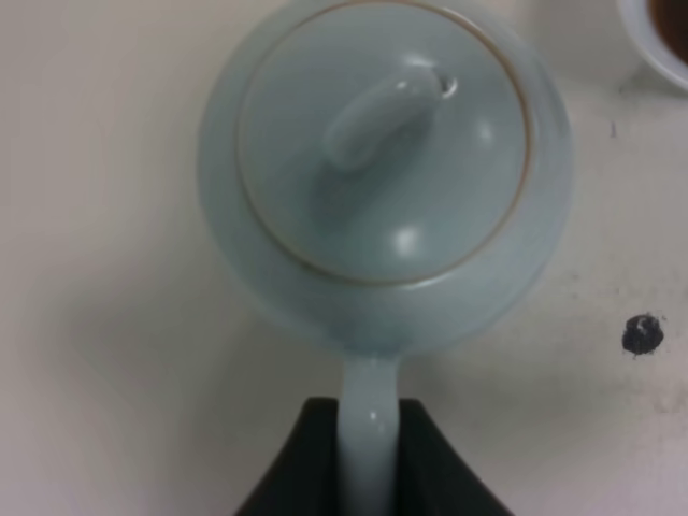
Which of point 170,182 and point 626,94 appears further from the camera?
point 170,182

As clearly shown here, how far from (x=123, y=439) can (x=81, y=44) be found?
0.147 meters

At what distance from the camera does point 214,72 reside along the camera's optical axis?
0.740ft

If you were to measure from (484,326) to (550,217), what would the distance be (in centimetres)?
3.6

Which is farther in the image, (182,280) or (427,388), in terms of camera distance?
(182,280)

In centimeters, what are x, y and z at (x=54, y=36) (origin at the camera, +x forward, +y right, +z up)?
(25.5, -11.1, 8.5)

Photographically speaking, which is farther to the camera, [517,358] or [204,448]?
[204,448]

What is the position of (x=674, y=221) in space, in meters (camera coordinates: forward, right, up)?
(0.171, 0.086, 0.009)

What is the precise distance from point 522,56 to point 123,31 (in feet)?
0.479

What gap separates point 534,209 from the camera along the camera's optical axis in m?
0.184

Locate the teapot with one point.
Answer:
[382, 172]

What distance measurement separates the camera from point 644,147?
0.576ft

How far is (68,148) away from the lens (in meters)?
0.247

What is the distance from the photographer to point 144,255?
230mm

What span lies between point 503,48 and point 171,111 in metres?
0.115

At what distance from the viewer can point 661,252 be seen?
17.2 centimetres

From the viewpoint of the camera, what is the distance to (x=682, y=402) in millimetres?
167

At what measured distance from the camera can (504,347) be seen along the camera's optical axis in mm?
184
